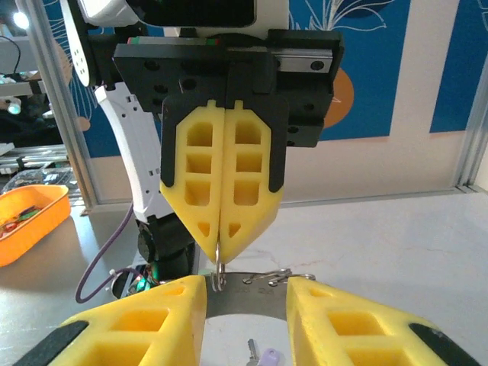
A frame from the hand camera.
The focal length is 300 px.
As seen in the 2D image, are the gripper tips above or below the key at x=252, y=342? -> above
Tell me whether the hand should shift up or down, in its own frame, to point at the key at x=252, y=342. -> down
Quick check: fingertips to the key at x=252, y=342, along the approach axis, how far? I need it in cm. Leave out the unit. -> 20.2
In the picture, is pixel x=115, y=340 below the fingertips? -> yes
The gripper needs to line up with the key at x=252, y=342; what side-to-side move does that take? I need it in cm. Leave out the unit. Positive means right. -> 1.0
